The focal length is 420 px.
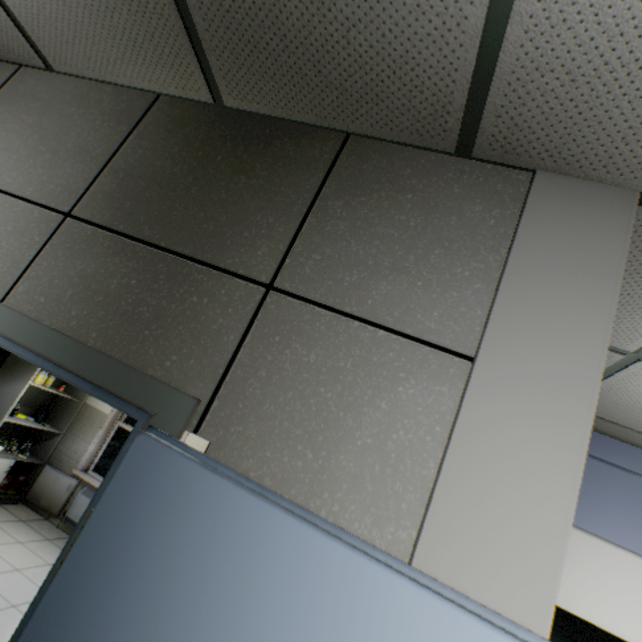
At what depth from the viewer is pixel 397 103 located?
1.37m

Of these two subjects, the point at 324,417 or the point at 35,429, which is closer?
the point at 324,417

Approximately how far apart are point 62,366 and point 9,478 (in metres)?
5.99

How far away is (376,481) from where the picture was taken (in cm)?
112

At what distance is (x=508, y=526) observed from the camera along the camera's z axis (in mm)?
1026

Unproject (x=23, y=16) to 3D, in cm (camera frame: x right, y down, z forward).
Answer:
(-129, -132, 169)

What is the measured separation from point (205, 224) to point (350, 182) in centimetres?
54

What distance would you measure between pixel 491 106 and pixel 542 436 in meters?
0.93

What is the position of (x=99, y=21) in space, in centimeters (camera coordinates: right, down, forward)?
(-87, -117, 155)

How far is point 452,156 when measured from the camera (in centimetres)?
150

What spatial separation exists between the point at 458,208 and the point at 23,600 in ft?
16.8

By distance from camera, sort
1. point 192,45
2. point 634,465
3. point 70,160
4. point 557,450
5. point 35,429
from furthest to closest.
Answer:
point 35,429 > point 634,465 > point 70,160 > point 192,45 > point 557,450

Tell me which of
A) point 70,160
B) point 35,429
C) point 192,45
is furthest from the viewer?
point 35,429

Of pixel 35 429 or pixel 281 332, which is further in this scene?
pixel 35 429

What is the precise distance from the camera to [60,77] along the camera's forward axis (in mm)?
1968

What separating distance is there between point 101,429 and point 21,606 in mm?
2821

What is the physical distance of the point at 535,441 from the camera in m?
1.09

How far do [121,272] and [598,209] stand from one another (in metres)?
1.56

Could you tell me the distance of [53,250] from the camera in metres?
1.54

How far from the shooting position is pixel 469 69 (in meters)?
1.18

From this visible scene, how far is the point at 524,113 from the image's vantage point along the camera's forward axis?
4.06 feet

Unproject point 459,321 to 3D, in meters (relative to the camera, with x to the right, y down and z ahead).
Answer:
(0.40, 0.00, 1.26)

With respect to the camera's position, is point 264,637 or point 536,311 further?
point 536,311
